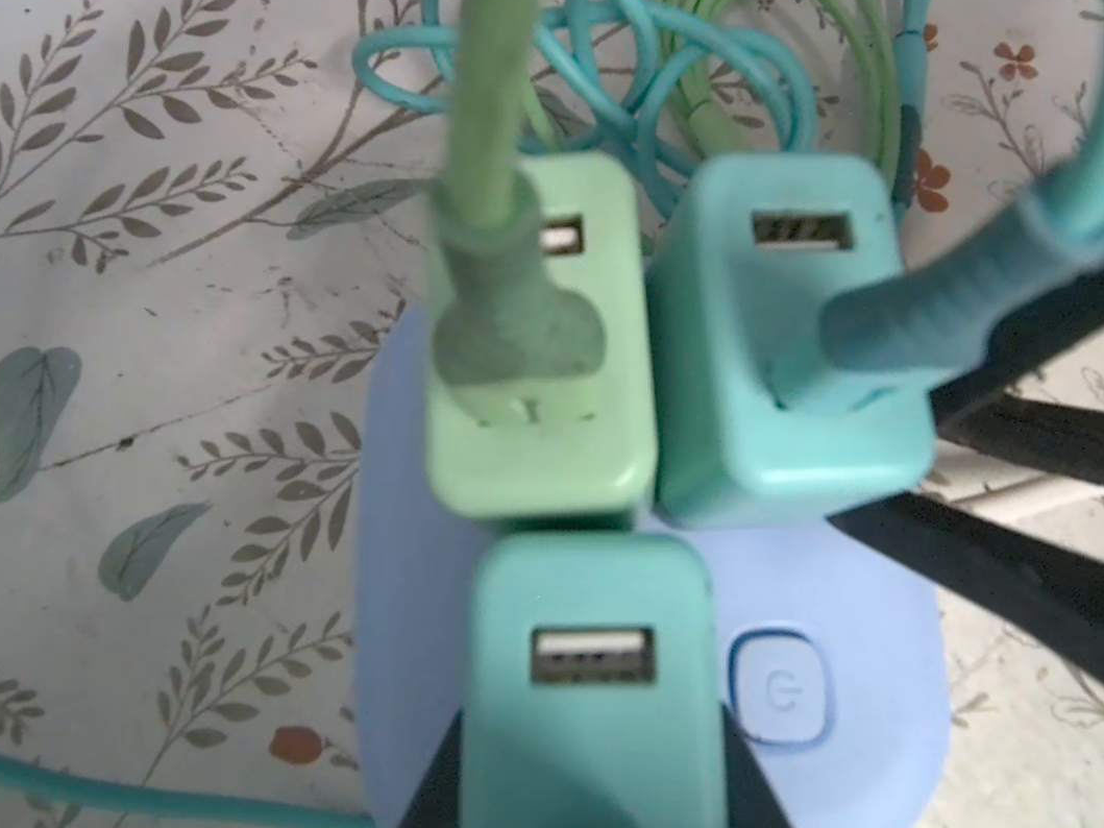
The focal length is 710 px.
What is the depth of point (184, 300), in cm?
15.7
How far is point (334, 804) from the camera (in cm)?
13.3
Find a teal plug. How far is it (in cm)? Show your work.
Position in the image: (591, 706)
Edge pixels: (462, 748), (723, 752)
Apparent size = sqrt((723 - 462)^2 + (752 - 748)^2) = 261 px
Real size: about 2.5 cm
Depth = focal length * real size / apparent size = 710 * 2.5 / 261 = 6.8 cm
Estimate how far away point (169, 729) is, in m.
0.14
